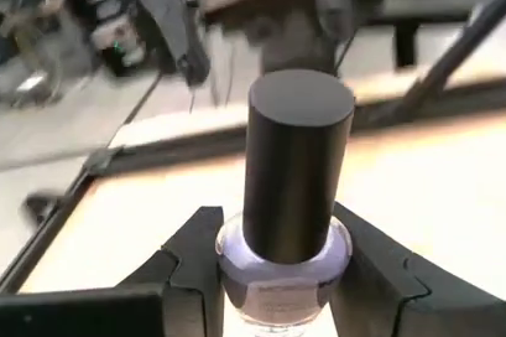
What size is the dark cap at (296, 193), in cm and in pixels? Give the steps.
Physical size ≈ 3.5 cm
Edge pixels: (293, 262), (303, 70)
Size in pixels = √((303 - 293)² + (262 - 70)²) = 192 px
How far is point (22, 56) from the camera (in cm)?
435.3
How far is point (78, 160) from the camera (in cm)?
281.3
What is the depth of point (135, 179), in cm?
63.1
